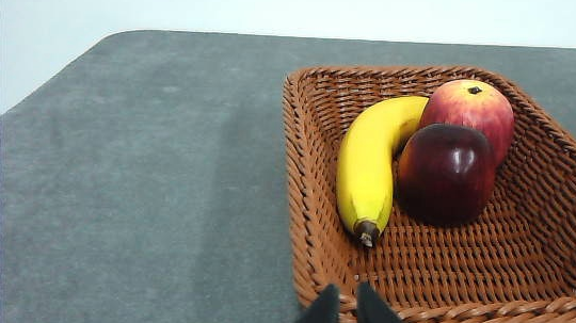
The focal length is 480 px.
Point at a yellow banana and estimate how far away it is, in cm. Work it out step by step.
Position in the image: (368, 165)
Edges: (338, 153), (392, 170)
Apparent size = sqrt((392 - 338)**2 + (170 - 153)**2) = 57 px
Real size ~ 4.0 cm
Depth = focal length * real size / apparent size = 480 * 4.0 / 57 = 33.7 cm
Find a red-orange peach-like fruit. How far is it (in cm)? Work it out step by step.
Position in the image: (474, 109)
Edges: (433, 94), (511, 136)
Apparent size = sqrt((511 - 433)**2 + (136 - 94)**2) = 89 px
Real size ~ 6.4 cm
Depth = focal length * real size / apparent size = 480 * 6.4 / 89 = 34.5 cm
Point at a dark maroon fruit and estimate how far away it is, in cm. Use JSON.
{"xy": [445, 172], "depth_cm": 29.6}
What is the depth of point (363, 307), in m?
0.106
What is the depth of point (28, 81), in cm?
71.7
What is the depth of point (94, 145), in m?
0.408
